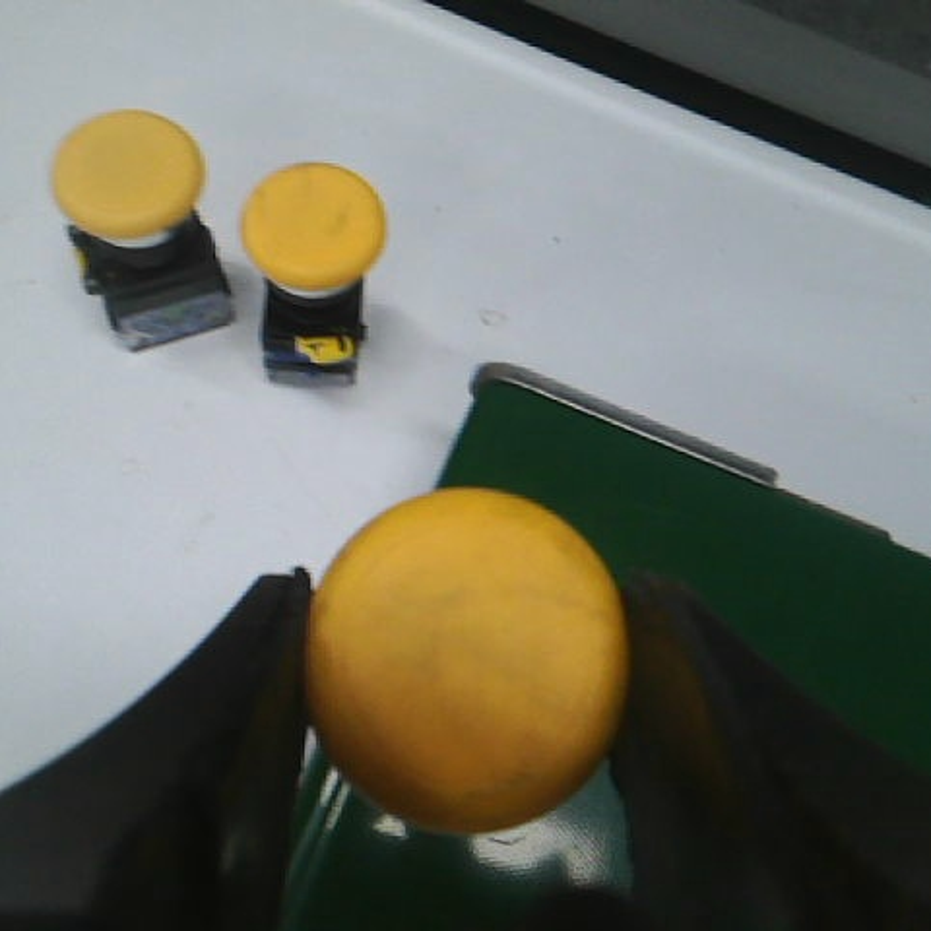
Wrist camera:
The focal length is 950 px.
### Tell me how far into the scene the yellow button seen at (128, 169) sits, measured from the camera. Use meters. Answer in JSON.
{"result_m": 0.247}

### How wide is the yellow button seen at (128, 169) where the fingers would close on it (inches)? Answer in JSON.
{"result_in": 1.5}

